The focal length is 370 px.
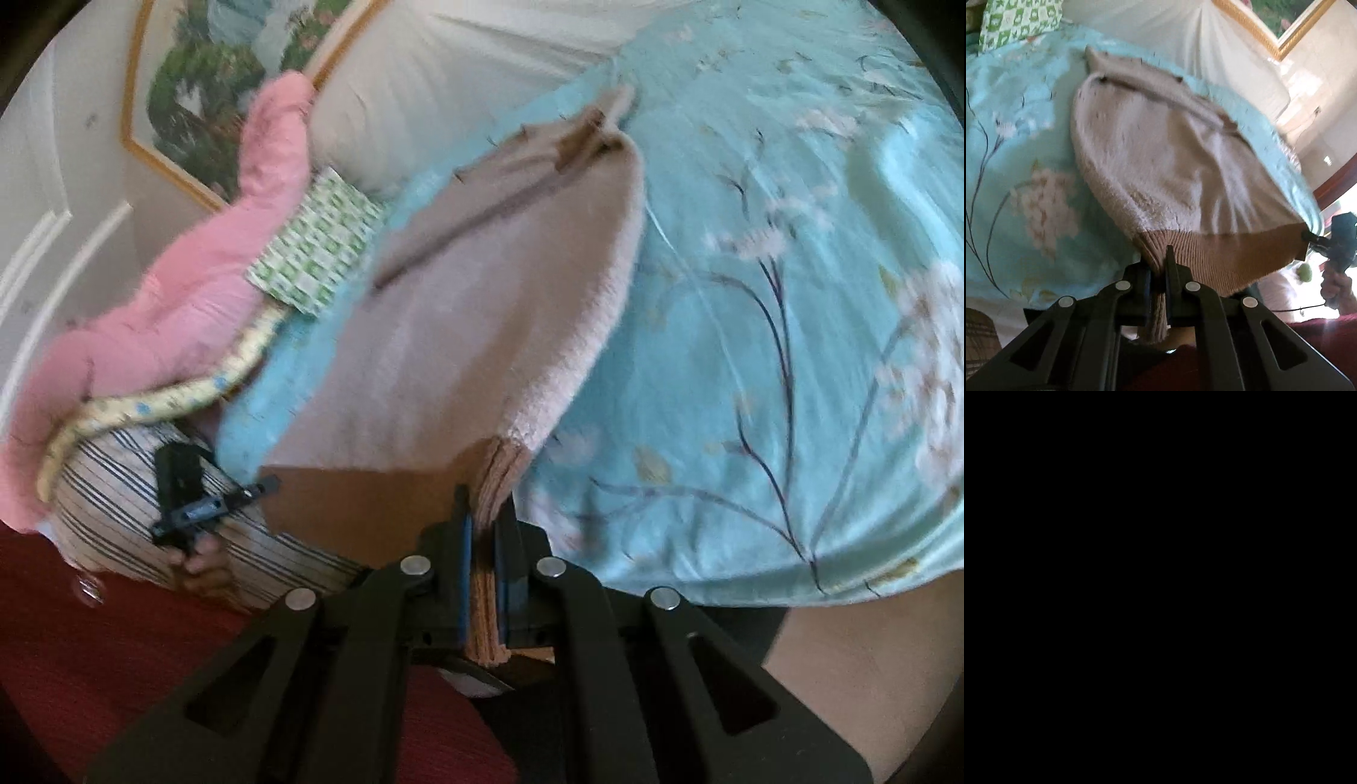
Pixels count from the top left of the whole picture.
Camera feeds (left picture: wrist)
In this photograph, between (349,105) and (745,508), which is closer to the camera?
(745,508)

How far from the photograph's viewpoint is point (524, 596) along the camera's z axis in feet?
0.240

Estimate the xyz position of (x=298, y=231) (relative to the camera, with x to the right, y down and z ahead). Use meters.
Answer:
(-0.403, -0.383, 0.698)

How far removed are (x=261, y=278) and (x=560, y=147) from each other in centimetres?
64.0

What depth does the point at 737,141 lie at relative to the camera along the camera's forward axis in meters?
0.137

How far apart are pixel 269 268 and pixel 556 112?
63.2 centimetres

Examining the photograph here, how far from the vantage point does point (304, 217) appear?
2.318 ft

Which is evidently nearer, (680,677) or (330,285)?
(680,677)

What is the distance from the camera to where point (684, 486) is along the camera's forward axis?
11.2 centimetres

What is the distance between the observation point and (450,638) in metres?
0.066

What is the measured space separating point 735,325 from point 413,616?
0.134 meters

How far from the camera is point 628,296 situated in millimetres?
155

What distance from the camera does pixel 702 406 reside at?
0.110 meters

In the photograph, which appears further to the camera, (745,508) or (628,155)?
(628,155)

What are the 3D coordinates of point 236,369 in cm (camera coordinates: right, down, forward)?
(-52.9, -7.3, 68.6)

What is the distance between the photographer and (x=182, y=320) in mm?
585

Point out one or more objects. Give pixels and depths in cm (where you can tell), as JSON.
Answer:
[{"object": "garment", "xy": [458, 315]}, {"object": "striped cushion", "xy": [120, 505]}, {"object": "pink blanket", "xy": [197, 271], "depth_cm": 60.0}]

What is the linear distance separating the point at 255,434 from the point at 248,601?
1.345 feet
